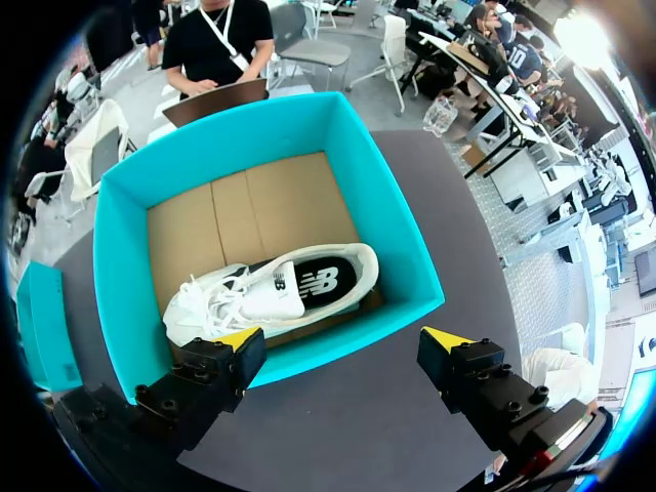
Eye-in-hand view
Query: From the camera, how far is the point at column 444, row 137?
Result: 1620 mm.
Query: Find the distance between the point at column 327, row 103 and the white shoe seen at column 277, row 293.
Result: 257 mm.
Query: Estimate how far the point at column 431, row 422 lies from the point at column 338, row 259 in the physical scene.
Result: 360 mm.
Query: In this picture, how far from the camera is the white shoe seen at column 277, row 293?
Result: 196 mm.
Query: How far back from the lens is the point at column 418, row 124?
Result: 1585 mm.
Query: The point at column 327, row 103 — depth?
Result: 249 mm.
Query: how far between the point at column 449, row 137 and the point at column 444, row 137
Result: 77 mm.
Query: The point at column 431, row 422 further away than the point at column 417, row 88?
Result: No.
